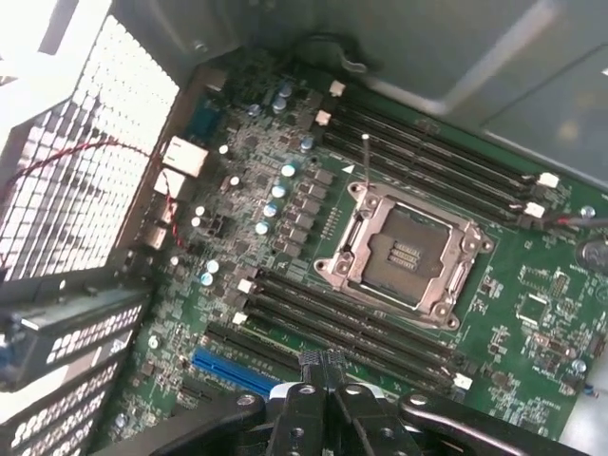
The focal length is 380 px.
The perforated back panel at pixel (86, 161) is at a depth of 16.4 centimetres.
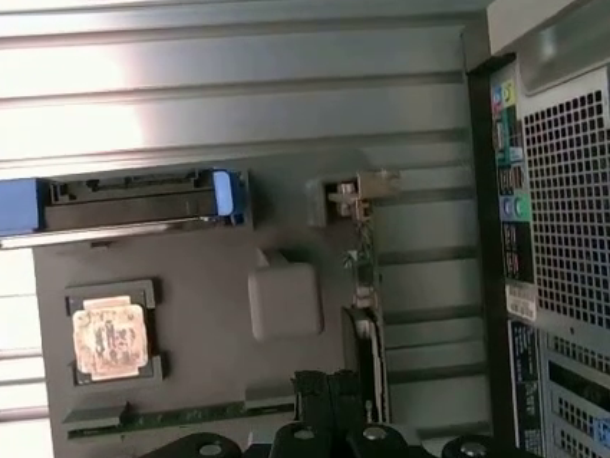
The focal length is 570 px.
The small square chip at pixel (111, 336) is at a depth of 34.3 centimetres.
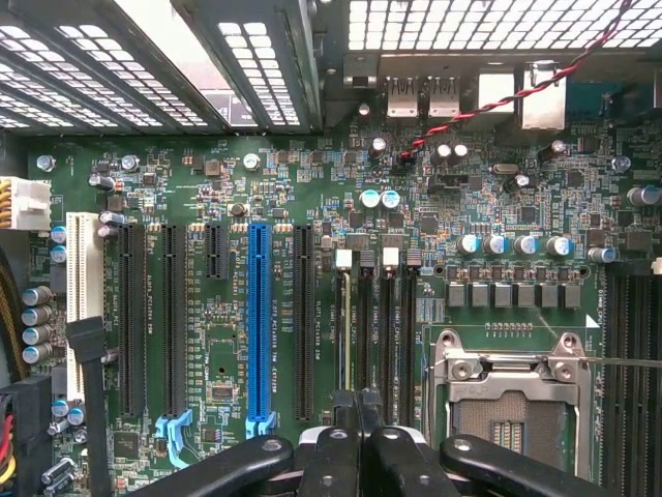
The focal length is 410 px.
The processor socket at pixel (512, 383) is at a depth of 18.4 centimetres.
